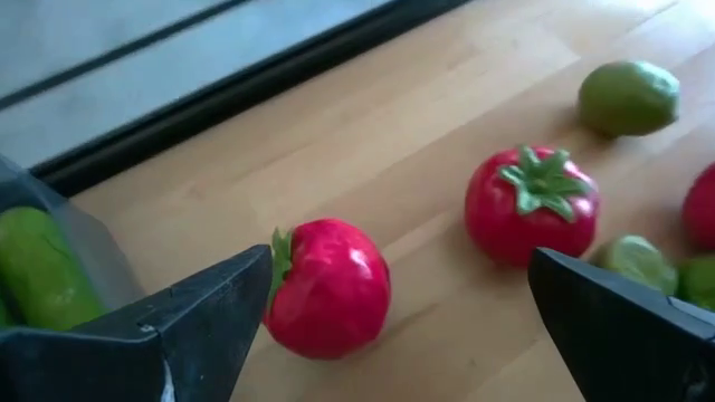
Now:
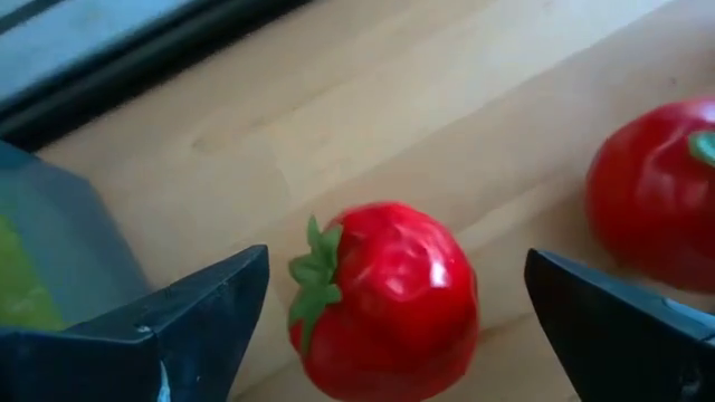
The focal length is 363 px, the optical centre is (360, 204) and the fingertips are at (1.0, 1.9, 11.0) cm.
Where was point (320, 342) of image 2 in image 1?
[279, 302]
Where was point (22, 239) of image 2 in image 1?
[64, 257]
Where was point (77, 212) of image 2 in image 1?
[98, 243]
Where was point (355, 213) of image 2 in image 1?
[304, 224]
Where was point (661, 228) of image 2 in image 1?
[500, 228]
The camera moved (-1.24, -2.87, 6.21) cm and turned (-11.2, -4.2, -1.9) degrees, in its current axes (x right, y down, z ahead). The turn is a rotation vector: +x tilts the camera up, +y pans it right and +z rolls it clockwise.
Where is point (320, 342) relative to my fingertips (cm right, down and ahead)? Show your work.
In image 1: (279, 302)
Lens distortion: small
Without the rotation = (279, 302) rotated by (11.2, 4.2, 1.9) degrees = (307, 226)
Disparity in y = 226 - 342 = -116 px
Pixels from centre = 226 - 204 = 22 px
Depth = (focal length · move down - pixels from centre · move ahead) / disparity = (363 · (-2.87) - 22 · 6.21) / (-116) = (-1041.81 - 136.62) / (-116) = -1178.43 / (-116) = 10.2 cm
Right of the camera = (x - centre x) · depth / focal length = (320 - 360) · 10.2 / 363 = -1.1 cm
Down from the camera = (y - centre y) · depth / focal length = (342 - 204) · 10.2 / 363 = 3.9 cm
Offset = (right, down, depth) - fingertips = (-1.1, 3.9, 10.2) - (1.0, 1.9, 11.0) = (-2.1, 2.0, -0.8) cm
Would closing now pinch that exact spot? maybe
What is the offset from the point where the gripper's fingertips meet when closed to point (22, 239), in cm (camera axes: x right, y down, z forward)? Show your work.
In image 1: (64, 257)
Lens distortion: small
Without the rotation = (64, 257) rotated by (11.2, 4.2, 1.9) degrees = (107, 176)
Disparity in x = 107 - 22 = 85 px
Pixels from centre = 107 - 360 = -253 px
Depth = (focal length · move right - pixels from centre · move ahead) / disparity = (363 · (-1.24) - (-253) · 6.21) / 85 = (-450.12 - (-1571.13)) / 85 = 1121.01 / 85 = 13.2 cm
Right of the camera ≈ -12.5 cm
Down from the camera ≈ 1.3 cm
Offset = (right, down, depth) - fingertips = (-12.5, 1.3, 13.2) - (1.0, 1.9, 11.0) = (-13.5, -0.6, 2.2) cm
Would closing now pinch that exact spot? no
